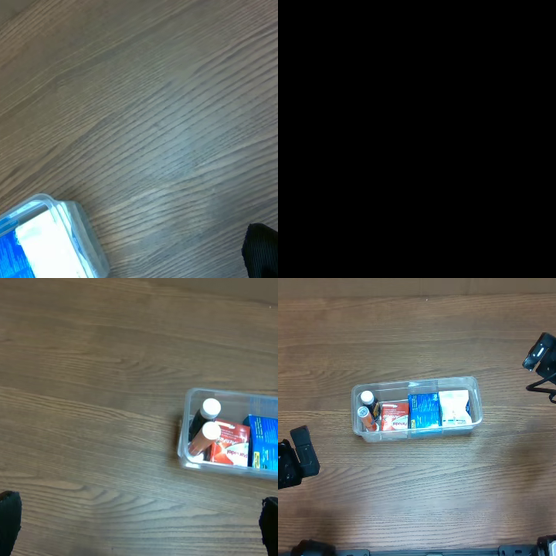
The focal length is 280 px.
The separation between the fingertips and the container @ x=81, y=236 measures 277 millimeters.
